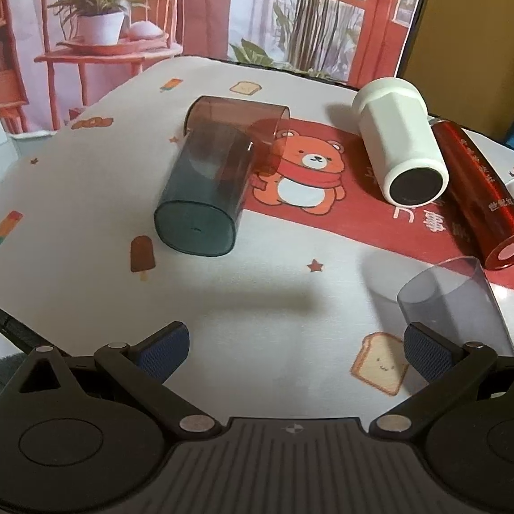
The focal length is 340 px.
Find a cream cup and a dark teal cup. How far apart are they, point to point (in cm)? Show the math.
Cream cup: pixel (404, 148), depth ≈ 29.0 cm
Dark teal cup: pixel (205, 197), depth ≈ 22.0 cm
Difference across the image ≈ 17.2 cm
Depth difference = 29.0 − 22.0 = 7.0 cm
Distance = √(difference across the image² + depth difference²) = √(17.2² + 7.0²) = 18.6 cm
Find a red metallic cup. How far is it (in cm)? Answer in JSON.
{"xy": [484, 193], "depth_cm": 29.4}
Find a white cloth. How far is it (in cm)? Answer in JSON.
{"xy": [77, 193], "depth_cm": 28.0}
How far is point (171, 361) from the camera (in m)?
0.117
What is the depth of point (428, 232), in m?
0.318
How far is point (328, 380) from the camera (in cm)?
21.2
